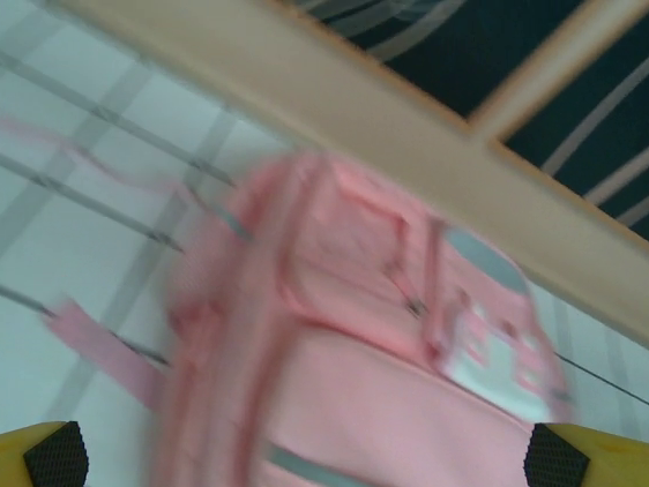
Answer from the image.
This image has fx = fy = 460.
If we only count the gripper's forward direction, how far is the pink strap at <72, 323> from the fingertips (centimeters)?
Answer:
21 cm.
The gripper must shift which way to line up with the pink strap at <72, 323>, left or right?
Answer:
Left.
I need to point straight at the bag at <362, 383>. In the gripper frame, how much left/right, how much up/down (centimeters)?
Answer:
Right: 4 cm; down: 12 cm.
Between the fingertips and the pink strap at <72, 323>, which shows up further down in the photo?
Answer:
The fingertips.
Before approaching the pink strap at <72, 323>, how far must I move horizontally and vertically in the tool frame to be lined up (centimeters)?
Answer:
Left: 17 cm; down: 10 cm.
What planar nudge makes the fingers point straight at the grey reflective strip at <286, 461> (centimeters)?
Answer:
Left: 1 cm; down: 12 cm.
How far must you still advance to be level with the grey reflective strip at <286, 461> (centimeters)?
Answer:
11 cm.
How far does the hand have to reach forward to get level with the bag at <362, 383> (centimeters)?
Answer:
16 cm.
